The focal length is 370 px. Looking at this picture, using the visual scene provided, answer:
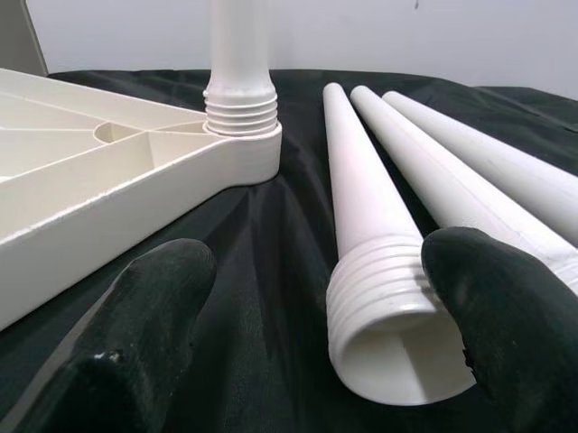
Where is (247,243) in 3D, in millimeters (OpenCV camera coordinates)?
(-23, 18, 197)

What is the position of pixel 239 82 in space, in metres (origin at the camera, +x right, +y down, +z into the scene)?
(-0.032, -0.080, 0.229)

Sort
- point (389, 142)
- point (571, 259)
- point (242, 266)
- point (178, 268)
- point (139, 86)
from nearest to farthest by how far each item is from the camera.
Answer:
point (178, 268)
point (571, 259)
point (242, 266)
point (389, 142)
point (139, 86)

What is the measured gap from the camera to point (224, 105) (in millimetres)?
233

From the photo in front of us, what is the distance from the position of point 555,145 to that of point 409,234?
0.309m

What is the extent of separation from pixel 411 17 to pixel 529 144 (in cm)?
30.0

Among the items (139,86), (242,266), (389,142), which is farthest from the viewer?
(139,86)

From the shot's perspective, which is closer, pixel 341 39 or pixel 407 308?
pixel 407 308

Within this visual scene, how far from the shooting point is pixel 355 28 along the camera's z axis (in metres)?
0.539

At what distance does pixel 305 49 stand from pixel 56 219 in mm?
485

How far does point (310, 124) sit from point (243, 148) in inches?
5.51

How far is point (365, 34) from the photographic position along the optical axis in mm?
544

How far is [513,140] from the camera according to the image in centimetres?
35.0

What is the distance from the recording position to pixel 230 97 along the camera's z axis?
9.08 inches

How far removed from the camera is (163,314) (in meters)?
0.068

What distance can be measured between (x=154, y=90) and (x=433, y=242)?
0.449 m

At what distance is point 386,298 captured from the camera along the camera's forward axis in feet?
0.311

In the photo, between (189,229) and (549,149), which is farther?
(549,149)

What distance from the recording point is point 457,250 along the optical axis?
3.27 inches

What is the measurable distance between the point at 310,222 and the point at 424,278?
0.394 feet

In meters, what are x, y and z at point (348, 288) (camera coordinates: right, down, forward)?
(0.017, 0.023, 0.104)

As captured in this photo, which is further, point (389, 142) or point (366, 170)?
point (389, 142)

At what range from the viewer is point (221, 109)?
0.765 feet
